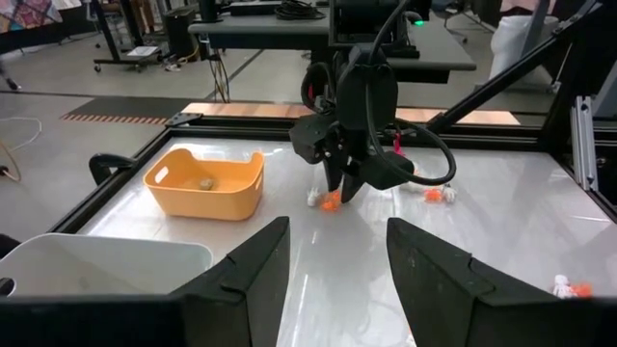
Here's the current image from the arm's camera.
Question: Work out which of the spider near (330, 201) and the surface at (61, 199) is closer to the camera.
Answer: the spider near (330, 201)

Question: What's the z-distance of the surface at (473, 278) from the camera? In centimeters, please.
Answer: 6.5 cm

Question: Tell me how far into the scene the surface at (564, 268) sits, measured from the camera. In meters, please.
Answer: 0.353 m

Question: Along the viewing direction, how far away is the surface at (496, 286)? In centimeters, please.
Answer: 6.1 cm

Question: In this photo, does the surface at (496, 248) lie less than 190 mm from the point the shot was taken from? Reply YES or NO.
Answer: NO

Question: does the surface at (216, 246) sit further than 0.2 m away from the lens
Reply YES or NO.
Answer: YES

